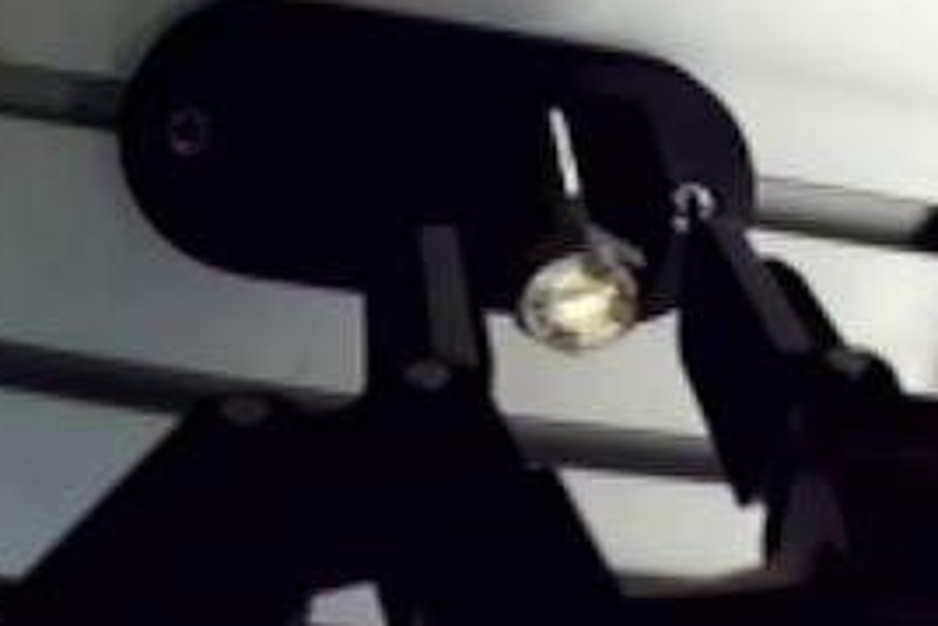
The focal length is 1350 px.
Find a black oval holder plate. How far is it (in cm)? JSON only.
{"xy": [334, 124], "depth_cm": 21.1}
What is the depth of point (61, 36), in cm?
21.8
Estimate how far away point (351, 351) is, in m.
0.232
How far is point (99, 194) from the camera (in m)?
0.225
